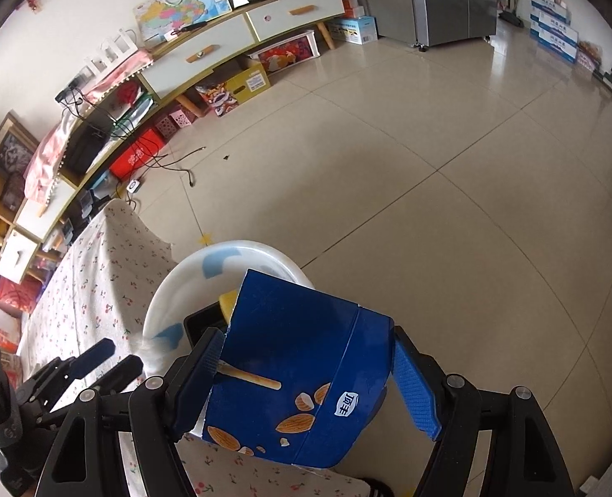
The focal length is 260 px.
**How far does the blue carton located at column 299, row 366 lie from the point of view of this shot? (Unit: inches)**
4 inches

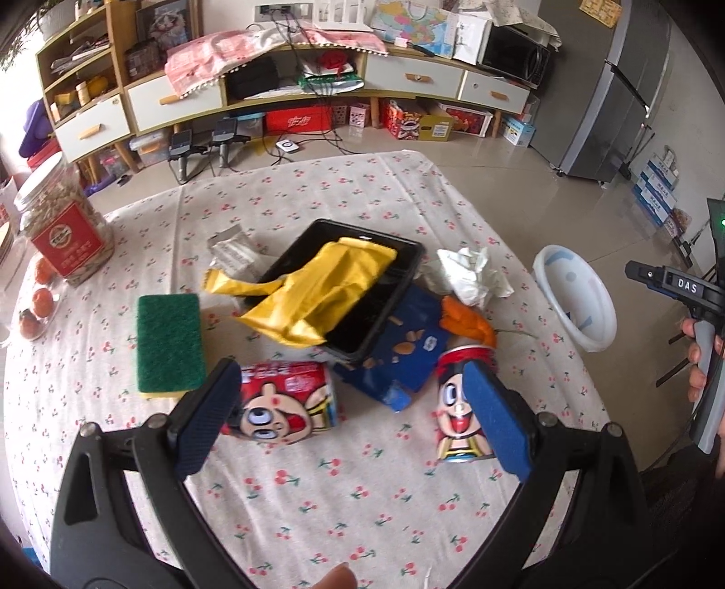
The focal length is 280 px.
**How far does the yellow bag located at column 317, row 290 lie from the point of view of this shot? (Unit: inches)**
8 inches

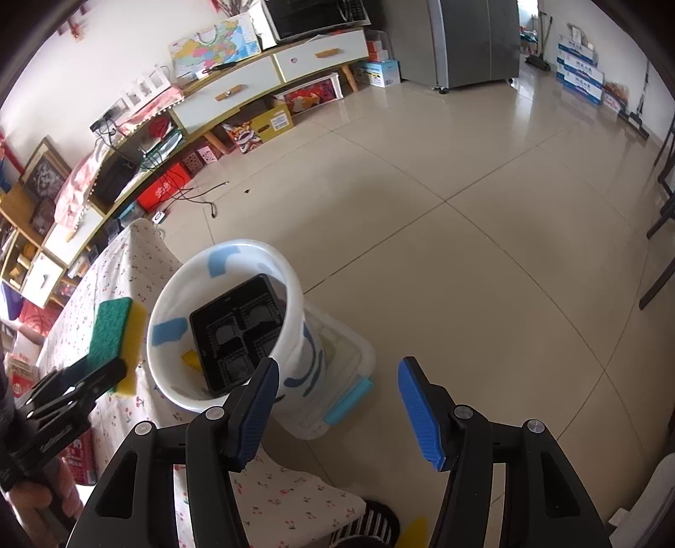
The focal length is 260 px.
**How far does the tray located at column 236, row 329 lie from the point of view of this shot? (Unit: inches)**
11 inches

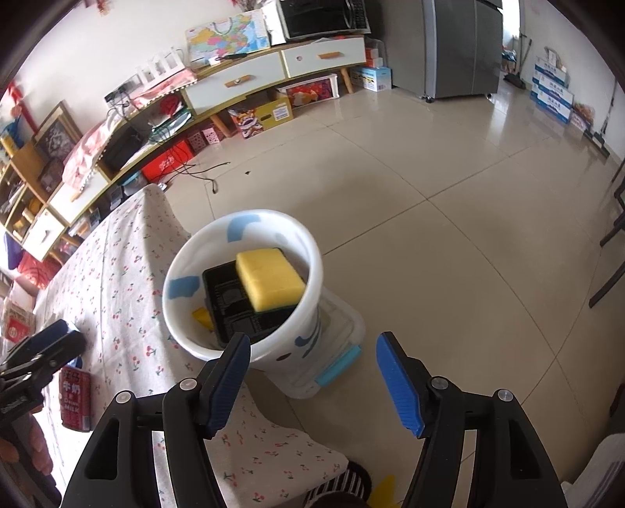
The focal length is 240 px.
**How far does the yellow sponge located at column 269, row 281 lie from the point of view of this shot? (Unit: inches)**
11 inches

